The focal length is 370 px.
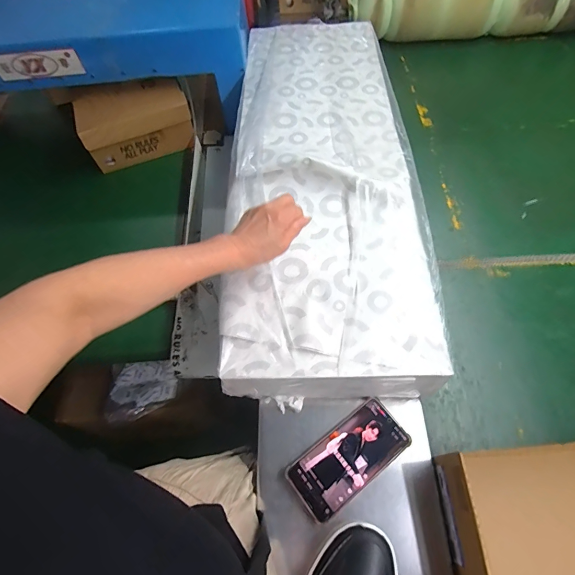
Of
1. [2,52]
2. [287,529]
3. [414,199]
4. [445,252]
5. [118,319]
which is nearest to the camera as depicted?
[118,319]

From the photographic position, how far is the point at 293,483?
47.3 centimetres

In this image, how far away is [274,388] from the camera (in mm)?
510

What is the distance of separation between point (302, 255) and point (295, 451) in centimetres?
28.4

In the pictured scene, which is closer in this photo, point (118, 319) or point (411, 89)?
point (118, 319)

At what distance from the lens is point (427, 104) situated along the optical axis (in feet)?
2.989

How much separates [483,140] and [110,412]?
1.087 meters

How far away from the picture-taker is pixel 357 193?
1.963 feet

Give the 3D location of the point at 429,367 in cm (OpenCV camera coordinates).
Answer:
(18.5, 10.3, 47.3)

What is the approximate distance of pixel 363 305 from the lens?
515mm

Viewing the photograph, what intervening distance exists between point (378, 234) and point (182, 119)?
58.2cm

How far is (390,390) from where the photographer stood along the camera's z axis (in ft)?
1.666

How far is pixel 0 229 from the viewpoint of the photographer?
0.985 meters

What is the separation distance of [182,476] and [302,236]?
367 mm

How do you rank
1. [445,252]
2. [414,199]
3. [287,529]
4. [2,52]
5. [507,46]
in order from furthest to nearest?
1. [507,46]
2. [2,52]
3. [445,252]
4. [414,199]
5. [287,529]

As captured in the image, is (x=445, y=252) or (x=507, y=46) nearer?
(x=445, y=252)

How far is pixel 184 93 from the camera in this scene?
0.864 meters

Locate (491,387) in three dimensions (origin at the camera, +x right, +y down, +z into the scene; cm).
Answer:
(31.6, 15.4, 56.6)

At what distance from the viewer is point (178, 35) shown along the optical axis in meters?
0.764

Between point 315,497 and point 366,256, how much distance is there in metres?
0.337

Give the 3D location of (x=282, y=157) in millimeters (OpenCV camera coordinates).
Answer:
(-9, -222, 625)

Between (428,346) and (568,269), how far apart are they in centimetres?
37.3

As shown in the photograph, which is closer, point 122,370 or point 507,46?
point 122,370
